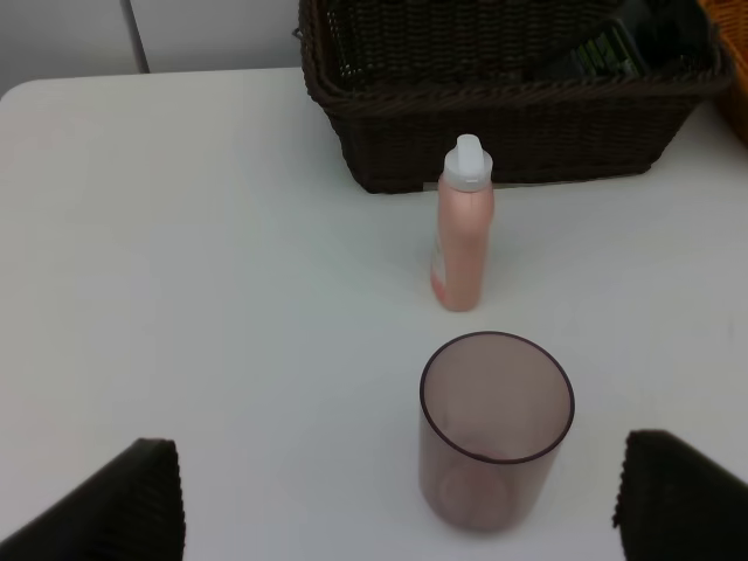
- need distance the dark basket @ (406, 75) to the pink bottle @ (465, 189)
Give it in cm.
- 25.4 centimeters
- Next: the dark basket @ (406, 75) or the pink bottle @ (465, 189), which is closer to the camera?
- the pink bottle
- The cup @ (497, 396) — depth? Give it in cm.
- 37.0 centimeters
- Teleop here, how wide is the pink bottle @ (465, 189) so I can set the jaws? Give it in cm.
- 3.1 centimeters
